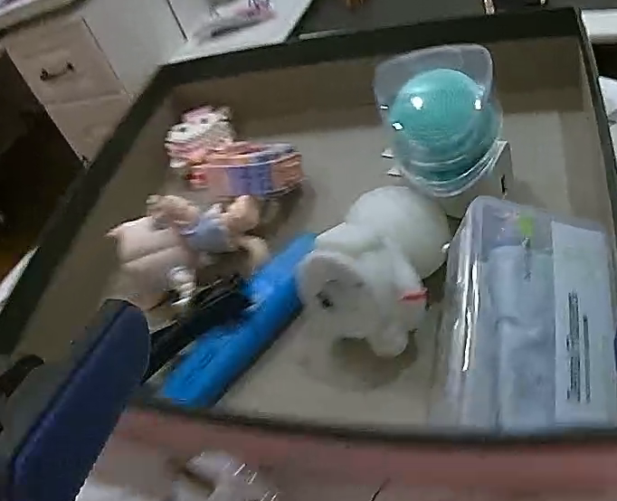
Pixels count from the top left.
- the package seen at (526,317) → the elephant seen at (381,272) length: 5.4 centimetres
- depth order pixel (61,118) vs the elephant seen at (381,272) - farther: pixel (61,118)
- farthest of the package seen at (526,317) and pixel (1,26): pixel (1,26)
- less depth (pixel (447,118) vs pixel (612,437)): pixel (612,437)
- direct distance pixel (447,118)–pixel (35,148): 232.2 centimetres
- viewer distance to pixel (173,345): 24.8 centimetres
- pixel (35,148) z distance from camera: 215.4 centimetres
